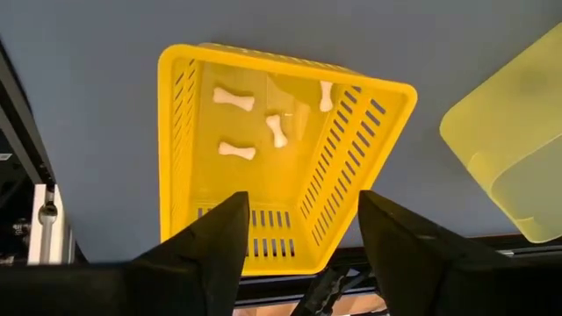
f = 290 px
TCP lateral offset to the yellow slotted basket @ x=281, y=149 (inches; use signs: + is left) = 0.4
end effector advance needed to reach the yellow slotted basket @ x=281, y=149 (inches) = 4.0
